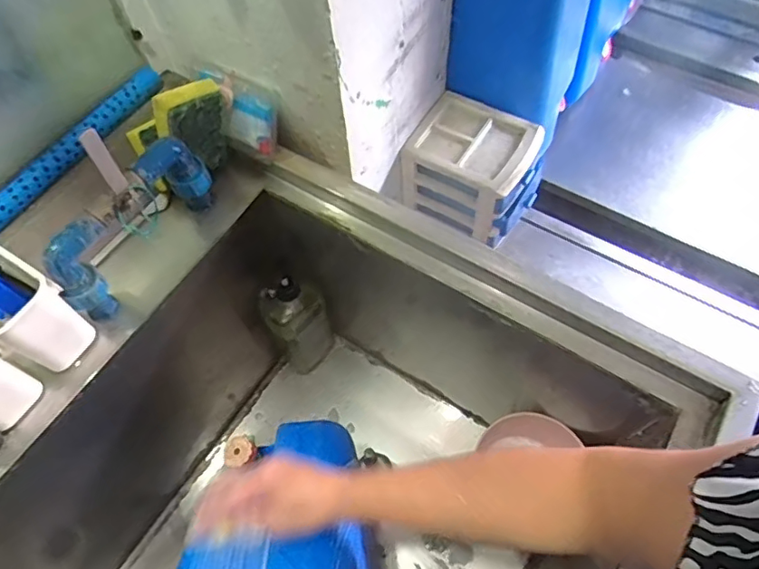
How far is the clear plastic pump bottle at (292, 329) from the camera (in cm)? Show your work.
Edges: (276, 282), (323, 359)
Real size ≈ 14.5 cm
Apparent size = √((323 - 276)² + (359 - 282)²) = 90 px
Focal length ≈ 540 px
Depth = focal length · real size / apparent size = 540 · 14.5 / 90 = 87.0 cm
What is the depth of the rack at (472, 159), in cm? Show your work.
Edges: (410, 136), (535, 196)
Real size ≈ 21.1 cm
Apparent size = √((535 - 410)² + (196 - 136)²) = 139 px
Depth = focal length · real size / apparent size = 540 · 21.1 / 139 = 82.0 cm
